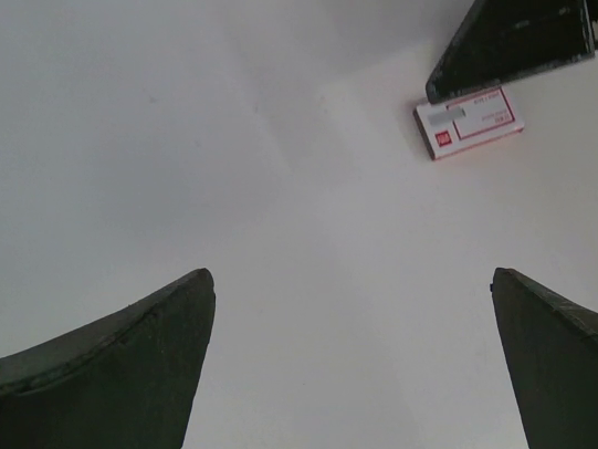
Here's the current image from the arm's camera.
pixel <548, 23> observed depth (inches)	8.3
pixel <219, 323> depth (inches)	12.4
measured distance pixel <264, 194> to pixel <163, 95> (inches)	4.0
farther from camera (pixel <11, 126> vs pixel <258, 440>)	pixel <11, 126>
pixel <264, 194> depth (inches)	13.0
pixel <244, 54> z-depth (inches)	13.8
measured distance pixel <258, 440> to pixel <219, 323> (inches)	3.0
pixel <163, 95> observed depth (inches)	13.7
